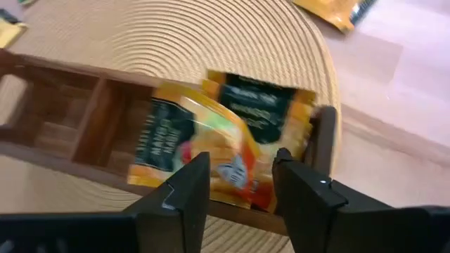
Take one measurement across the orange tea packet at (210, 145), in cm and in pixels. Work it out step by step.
Real span ≈ 6.6 cm
Edges: (142, 131), (258, 155)
Span in the image = √((258 − 142)² + (155 − 131)²) = 118 px
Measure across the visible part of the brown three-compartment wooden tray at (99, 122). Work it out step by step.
Real span ≈ 8.0 cm
Edges: (66, 173), (85, 65)
Span in the image = √((85 − 66)² + (173 − 65)²) = 110 px
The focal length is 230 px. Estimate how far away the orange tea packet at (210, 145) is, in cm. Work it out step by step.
Distance = focal length × real span ÷ span in the image = 230 × 6.6 ÷ 118 = 12.9 cm
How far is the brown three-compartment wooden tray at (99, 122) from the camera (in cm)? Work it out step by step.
Distance = focal length × real span ÷ span in the image = 230 × 8.0 ÷ 110 = 16.7 cm
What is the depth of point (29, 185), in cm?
21.1
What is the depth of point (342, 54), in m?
0.211
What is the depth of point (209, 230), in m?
0.184
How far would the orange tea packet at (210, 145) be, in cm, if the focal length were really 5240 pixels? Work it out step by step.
Distance = focal length × real span ÷ span in the image = 5240 × 6.6 ÷ 118 = 293.1 cm
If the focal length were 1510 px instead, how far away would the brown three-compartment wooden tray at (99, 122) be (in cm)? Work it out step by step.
Distance = focal length × real span ÷ span in the image = 1510 × 8.0 ÷ 110 = 109.8 cm
